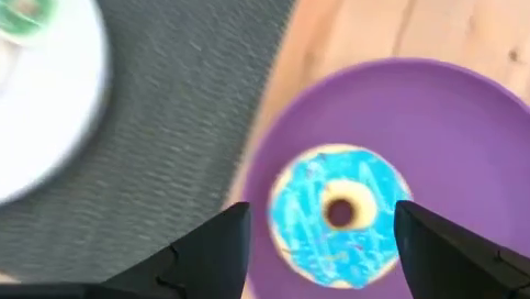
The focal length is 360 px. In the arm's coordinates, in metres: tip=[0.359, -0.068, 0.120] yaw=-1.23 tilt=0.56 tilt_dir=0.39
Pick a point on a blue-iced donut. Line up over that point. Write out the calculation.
Blue-iced donut: at (338, 190)
Spot straight below the gripper: (317, 227)
Error right in the picture ≈ 0.011 m
Error up in the picture ≈ 0.019 m
Picture right, in the arm's axes = (cos(yaw), sin(yaw)) = (cos(-1.23), sin(-1.23)) = (0.334, -0.942)
Picture up, in the arm's axes = (-sin(yaw), cos(yaw)) = (0.942, 0.334)
Move = error right × picture right + error up × picture up = 0.011 × (0.334, -0.942) + 0.019 × (0.942, 0.334) = (0.022, -0.004) m
Target = tip + move = (0.359, -0.068) + (0.022, -0.004) = (0.381, -0.072) m
Length of the move = √(0.022² + (-0.004)²) = 0.022 m
Already lined up (within 0.02 m)? 0.022 ≥ 0.02, so no
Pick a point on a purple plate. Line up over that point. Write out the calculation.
Purple plate: at (474, 153)
Spot straight below the gripper: (317, 227)
Error right in the picture ≈ 0.099 m
Error up in the picture ≈ 0.046 m
Picture right, in the arm's axes = (cos(yaw), sin(yaw)) = (cos(-1.23), sin(-1.23)) = (0.334, -0.942)
Picture up, in the arm's axes = (-sin(yaw), cos(yaw)) = (0.942, 0.334)
Move = error right × picture right + error up × picture up = 0.099 × (0.334, -0.942) + 0.046 × (0.942, 0.334) = (0.076, -0.078) m
Target = tip + move = (0.359, -0.068) + (0.076, -0.078) = (0.435, -0.146) m
Length of the move = √(0.076² + (-0.078)²) = 0.109 m
Already lined up (within 0.02 m)? 0.109 ≥ 0.02, so no
